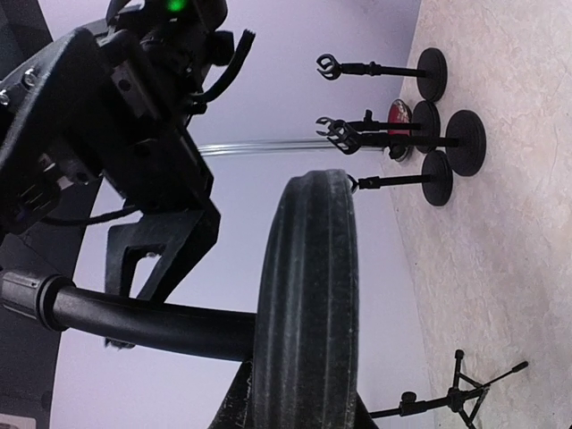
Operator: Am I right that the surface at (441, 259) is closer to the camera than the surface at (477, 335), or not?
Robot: no
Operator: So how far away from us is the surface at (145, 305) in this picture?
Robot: Estimated at 0.099 metres.
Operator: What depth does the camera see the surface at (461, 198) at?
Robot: About 0.500 metres.
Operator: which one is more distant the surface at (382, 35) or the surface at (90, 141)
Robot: The farther one is the surface at (382, 35).
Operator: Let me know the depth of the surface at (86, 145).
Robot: 0.121 metres from the camera.
